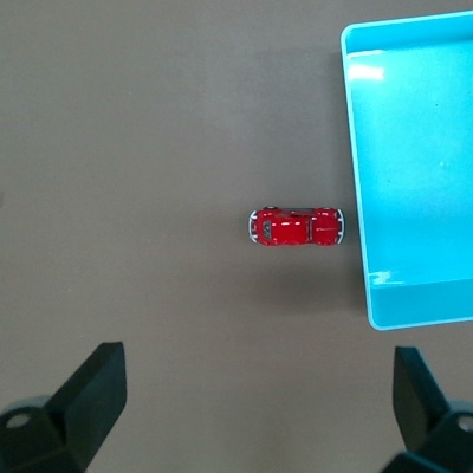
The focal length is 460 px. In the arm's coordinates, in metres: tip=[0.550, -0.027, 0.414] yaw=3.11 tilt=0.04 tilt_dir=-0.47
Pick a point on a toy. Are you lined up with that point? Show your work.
Toy: pixel (297, 226)
Where the gripper would land: (294, 206)
Error right in the picture ≈ 0.004 m
Error up in the picture ≈ -0.018 m
Picture right, in the arm's axes = (cos(yaw), sin(yaw)) = (cos(3.11), sin(3.11)) = (-1.000, 0.032)
Picture up, in the arm's axes = (-sin(yaw), cos(yaw)) = (-0.032, -1.000)
Move = error right × picture right + error up × picture up = 0.004 × (-1.000, 0.032) + (-0.018) × (-0.032, -1.000) = (-0.003, 0.018) m
New position = tip + move = (0.550, -0.027) + (-0.003, 0.018) = (0.547, -0.009) m
Distance to move = √((-0.003)² + 0.018²) = 0.018 m
Lined up (within 0.02 m)? 0.018 < 0.02, so yes
